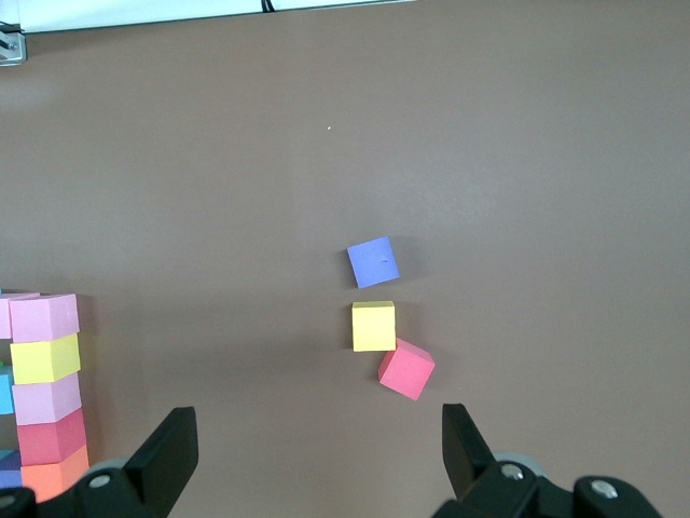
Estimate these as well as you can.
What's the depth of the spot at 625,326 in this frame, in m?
0.622 meters
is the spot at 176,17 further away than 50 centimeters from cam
yes
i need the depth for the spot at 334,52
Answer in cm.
62.2 centimeters
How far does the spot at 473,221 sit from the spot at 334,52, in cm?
32.8 centimeters
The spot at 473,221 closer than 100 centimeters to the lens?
yes
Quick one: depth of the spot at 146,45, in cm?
63.7 centimeters
